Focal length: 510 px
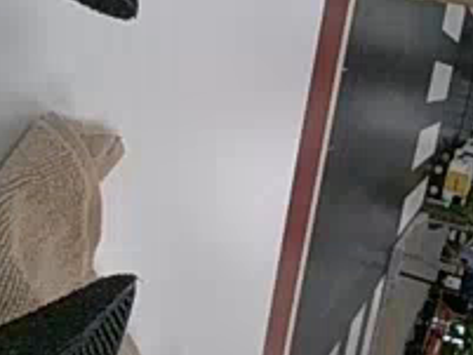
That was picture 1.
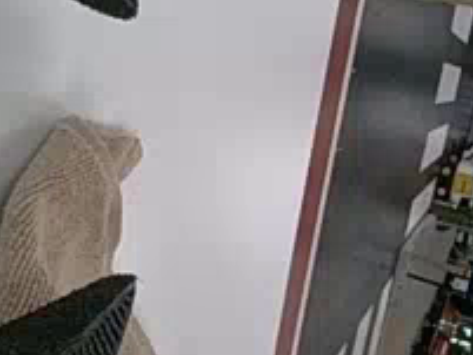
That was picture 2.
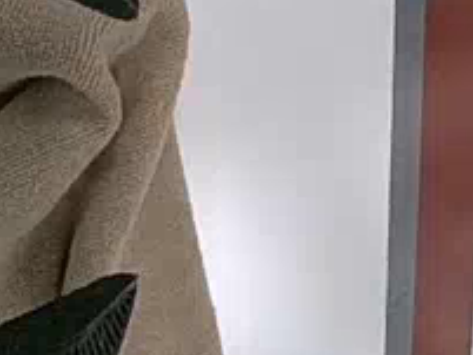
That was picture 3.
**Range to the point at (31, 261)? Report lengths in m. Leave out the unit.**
0.30

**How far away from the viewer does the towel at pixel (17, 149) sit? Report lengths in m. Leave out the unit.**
0.26

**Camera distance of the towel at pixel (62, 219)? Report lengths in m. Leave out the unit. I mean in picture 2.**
0.27

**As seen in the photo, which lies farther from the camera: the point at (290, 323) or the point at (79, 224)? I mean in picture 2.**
point at (290, 323)

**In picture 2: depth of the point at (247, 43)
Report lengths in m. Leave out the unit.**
0.41

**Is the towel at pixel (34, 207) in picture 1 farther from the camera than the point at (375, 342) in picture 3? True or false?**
False.

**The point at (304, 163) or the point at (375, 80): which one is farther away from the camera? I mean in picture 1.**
point at (375, 80)

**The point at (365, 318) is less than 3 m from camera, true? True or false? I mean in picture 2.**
False.

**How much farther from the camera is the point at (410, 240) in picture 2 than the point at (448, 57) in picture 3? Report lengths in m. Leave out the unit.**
4.45

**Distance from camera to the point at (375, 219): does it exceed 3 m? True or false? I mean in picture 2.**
True.

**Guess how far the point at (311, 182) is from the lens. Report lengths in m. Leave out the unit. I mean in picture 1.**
3.10

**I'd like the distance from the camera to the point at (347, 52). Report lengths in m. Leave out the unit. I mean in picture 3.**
0.45

